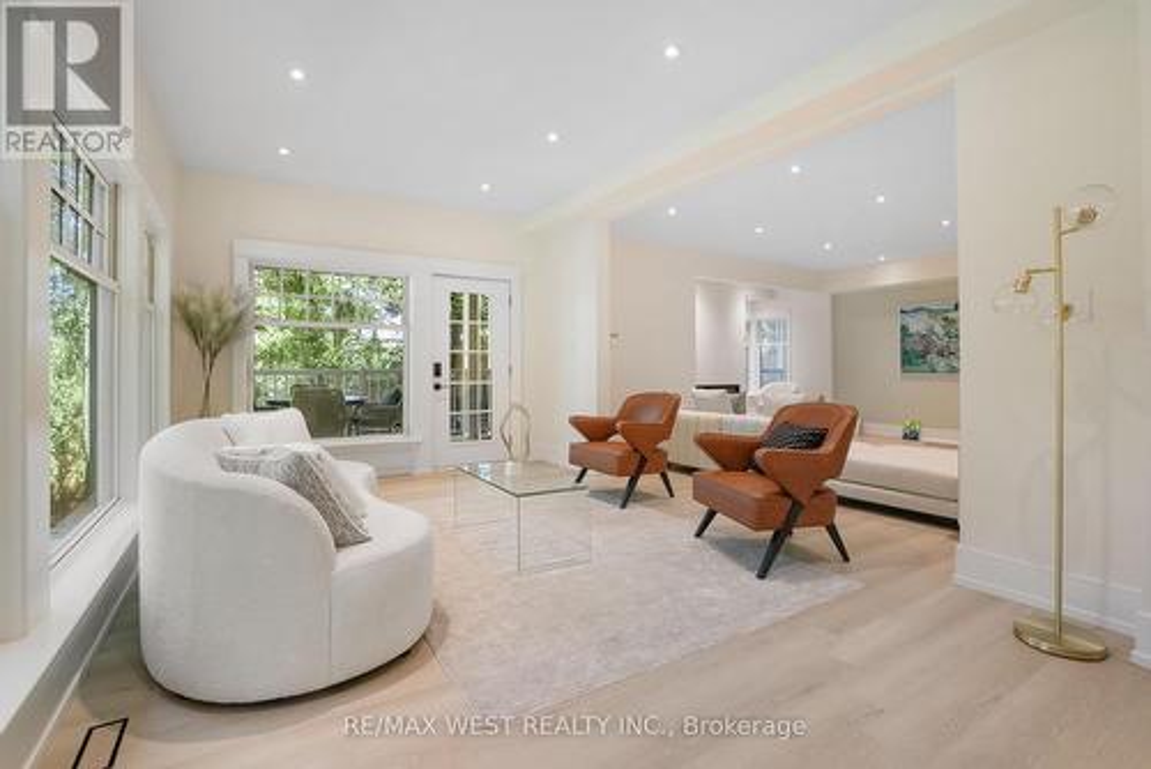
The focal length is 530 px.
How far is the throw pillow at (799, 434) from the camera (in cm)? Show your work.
Edge pixels: (764, 434), (826, 437)
True size: about 36.9 cm
Size in pixels = sqrt((826 - 764)^2 + (437 - 434)^2) = 62 px
Depth = focal length * true size / size in pixels = 530 * 36.9 / 62 = 315.4 cm
